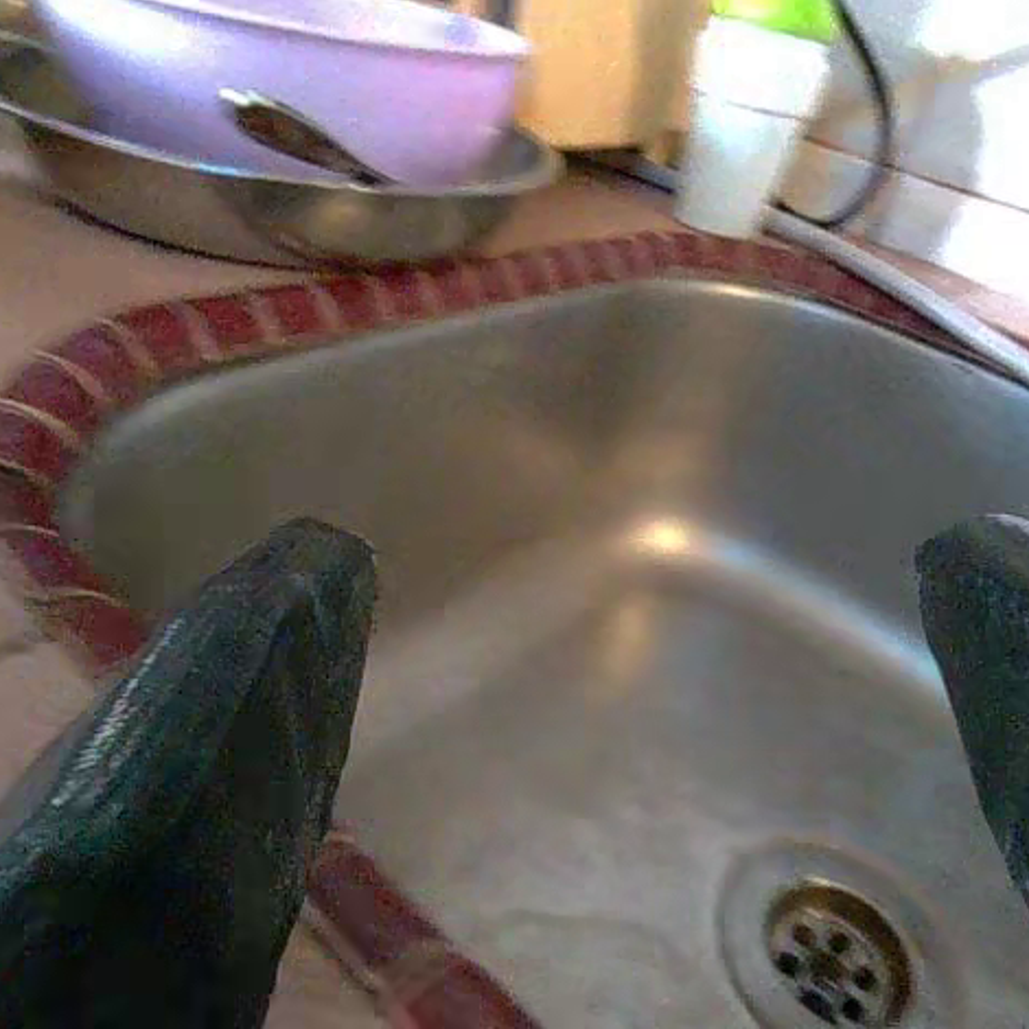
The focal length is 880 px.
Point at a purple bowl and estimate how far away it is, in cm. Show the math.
Pixel: (406, 77)
Endpoints: (63, 62), (513, 91)
Apparent span = sqrt((513 - 63)^2 + (91 - 62)^2) = 451 px
Physical span ≈ 12.4 cm
Distance = focal length * physical span / apparent span = 880 * 12.4 / 451 = 24.2 cm
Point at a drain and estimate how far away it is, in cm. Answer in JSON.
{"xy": [830, 942], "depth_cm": 29.4}
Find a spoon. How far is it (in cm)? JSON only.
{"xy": [270, 121], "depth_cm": 17.8}
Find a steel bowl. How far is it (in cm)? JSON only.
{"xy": [213, 209], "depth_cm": 22.8}
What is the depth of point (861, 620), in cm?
38.7
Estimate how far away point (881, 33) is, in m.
0.405
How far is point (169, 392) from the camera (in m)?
0.206
